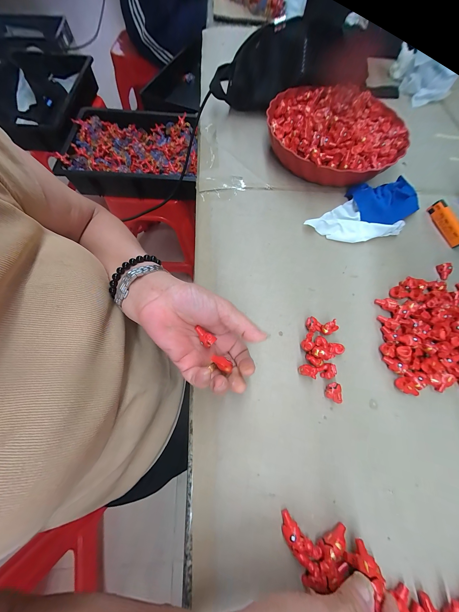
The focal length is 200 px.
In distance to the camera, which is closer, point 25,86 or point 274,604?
point 274,604

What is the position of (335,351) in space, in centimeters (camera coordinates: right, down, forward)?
(13.4, 5.7, 25.4)

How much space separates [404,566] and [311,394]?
0.547ft

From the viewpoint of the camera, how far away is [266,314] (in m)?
0.280

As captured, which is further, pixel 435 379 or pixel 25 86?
pixel 25 86

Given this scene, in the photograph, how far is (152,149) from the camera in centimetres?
64.5

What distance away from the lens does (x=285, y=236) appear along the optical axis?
1.029 ft

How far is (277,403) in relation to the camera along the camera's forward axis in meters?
0.239

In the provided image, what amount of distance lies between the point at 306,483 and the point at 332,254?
0.292 meters

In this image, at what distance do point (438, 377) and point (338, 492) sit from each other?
181mm

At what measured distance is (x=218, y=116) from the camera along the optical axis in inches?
16.35

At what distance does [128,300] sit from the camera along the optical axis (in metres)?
0.200

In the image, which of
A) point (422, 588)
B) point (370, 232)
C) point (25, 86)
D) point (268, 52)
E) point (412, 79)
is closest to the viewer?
point (422, 588)

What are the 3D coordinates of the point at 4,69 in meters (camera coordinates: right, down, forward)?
(-0.851, -0.895, 0.773)

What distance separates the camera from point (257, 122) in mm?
419

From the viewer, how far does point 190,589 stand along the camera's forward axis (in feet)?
0.631

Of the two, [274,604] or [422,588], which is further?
[422,588]

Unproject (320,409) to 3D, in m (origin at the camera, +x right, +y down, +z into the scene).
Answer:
(0.108, 0.122, 0.239)

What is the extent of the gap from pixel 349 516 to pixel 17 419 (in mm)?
314

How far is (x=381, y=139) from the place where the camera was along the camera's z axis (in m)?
0.346

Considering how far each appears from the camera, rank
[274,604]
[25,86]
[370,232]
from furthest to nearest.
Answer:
[25,86]
[370,232]
[274,604]

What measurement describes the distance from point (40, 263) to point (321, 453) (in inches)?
13.27

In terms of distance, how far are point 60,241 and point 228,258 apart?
20.1cm
